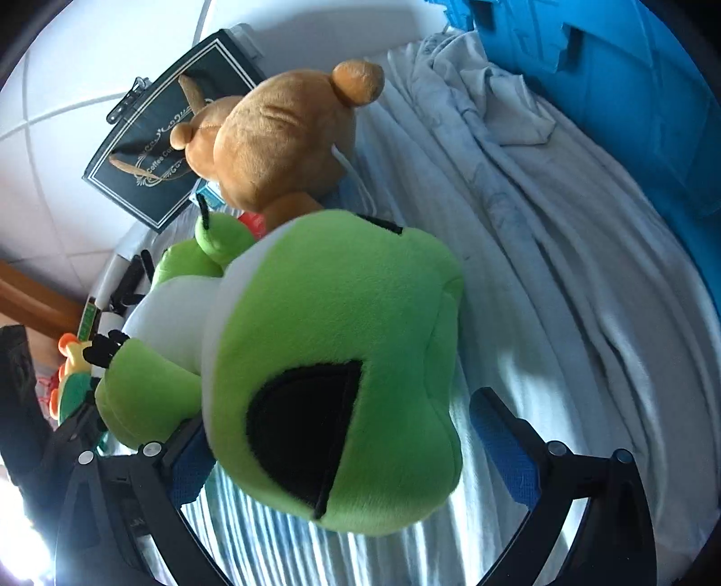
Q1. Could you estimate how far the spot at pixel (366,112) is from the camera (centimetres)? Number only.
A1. 23.0

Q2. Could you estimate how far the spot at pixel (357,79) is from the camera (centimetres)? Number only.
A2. 12.9

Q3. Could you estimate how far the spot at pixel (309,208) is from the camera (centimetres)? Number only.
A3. 16.2

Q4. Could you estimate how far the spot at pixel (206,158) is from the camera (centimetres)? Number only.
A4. 18.6

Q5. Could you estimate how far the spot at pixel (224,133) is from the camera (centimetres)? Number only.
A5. 14.4

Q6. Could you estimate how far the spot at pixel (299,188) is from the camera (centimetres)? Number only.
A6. 15.9

